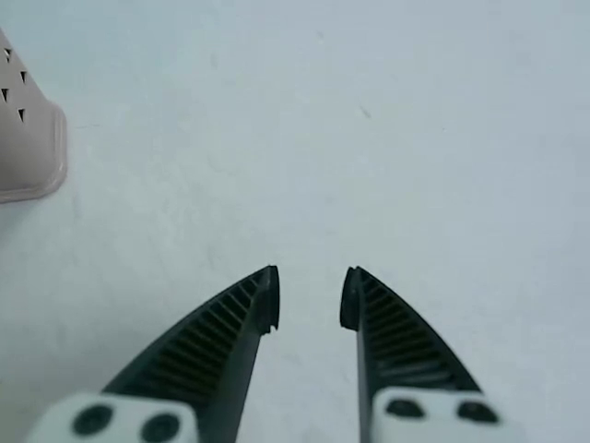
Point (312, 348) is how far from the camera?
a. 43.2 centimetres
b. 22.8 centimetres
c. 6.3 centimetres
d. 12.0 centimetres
b

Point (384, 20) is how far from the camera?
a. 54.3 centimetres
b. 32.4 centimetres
b

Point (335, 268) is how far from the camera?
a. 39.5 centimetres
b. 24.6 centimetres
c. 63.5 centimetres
b

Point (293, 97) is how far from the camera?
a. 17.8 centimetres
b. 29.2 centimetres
b

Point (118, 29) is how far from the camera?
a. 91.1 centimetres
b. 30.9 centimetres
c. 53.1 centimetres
b

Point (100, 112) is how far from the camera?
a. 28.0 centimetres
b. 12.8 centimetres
a

